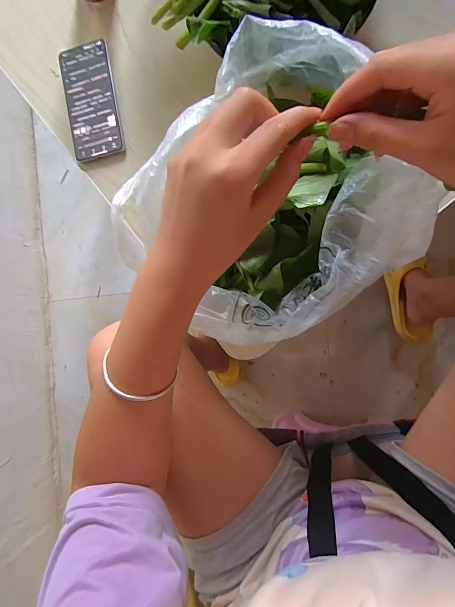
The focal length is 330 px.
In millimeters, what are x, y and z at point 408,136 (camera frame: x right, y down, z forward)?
(100, -92, 182)

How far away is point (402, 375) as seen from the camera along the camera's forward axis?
790 mm

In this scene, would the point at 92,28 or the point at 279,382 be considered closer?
the point at 92,28

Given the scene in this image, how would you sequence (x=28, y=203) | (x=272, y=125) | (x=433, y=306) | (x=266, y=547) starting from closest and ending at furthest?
(x=272, y=125) < (x=266, y=547) < (x=433, y=306) < (x=28, y=203)

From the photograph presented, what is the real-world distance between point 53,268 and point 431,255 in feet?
3.35

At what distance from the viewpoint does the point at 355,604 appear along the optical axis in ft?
0.74

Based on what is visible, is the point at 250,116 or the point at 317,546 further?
the point at 317,546

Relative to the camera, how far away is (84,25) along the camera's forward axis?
0.47 meters

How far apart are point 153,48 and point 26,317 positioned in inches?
27.80

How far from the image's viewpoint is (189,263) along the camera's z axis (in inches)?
8.59

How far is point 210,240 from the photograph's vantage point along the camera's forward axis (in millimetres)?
209

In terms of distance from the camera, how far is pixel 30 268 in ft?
2.93

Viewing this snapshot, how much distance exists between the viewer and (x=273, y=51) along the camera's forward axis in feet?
1.04

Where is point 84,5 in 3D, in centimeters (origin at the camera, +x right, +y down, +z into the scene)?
(-20.8, -43.4, 48.0)

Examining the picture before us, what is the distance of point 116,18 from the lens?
18.56 inches

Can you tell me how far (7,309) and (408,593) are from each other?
90.6 centimetres

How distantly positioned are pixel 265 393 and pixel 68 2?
83.2 centimetres

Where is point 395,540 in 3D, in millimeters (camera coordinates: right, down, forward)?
(174, 245, 340)

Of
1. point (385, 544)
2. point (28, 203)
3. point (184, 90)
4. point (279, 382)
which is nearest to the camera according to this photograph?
point (385, 544)

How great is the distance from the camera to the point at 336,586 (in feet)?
0.81

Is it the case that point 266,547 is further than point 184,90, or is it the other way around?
point 184,90

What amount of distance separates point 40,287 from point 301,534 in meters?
0.87

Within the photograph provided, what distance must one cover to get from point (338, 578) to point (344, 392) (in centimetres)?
59.4
